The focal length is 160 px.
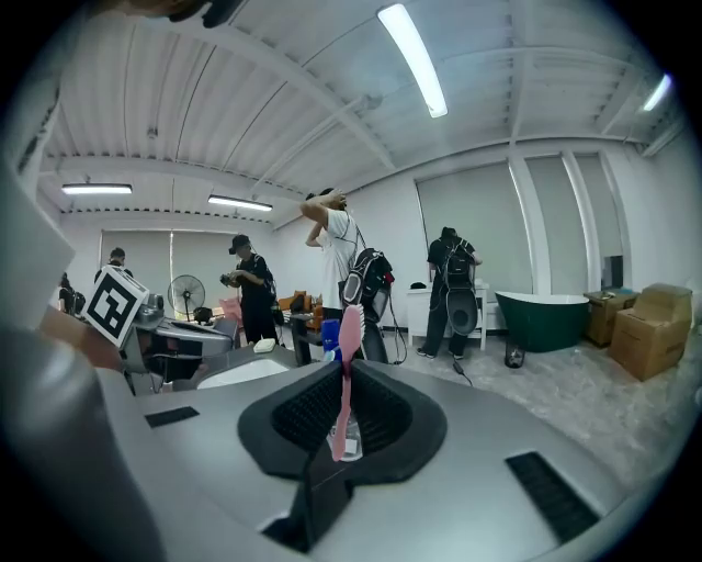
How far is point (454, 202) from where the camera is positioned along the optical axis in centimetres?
220.0

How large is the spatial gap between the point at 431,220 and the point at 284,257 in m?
3.72

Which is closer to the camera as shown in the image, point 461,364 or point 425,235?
point 461,364

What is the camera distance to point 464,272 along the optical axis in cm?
147.5

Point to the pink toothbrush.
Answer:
[350, 335]

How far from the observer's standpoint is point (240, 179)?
2.21 m

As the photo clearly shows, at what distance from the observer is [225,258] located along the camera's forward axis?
12.290ft

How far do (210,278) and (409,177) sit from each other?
4.92 m

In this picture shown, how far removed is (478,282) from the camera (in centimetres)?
173.0

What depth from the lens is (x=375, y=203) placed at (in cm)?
285.7

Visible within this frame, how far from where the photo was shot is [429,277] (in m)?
2.41

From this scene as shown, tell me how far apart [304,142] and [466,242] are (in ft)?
7.58

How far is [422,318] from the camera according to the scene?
2008 millimetres

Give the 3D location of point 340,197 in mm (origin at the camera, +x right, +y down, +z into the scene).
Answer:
(-55, -525, 1016)

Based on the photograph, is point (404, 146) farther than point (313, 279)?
No

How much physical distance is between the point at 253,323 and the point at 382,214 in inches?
102.90

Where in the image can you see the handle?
[342, 424]

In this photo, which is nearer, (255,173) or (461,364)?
(461,364)

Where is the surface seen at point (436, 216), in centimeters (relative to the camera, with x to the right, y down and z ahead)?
(139.3, -97.6, 239.0)
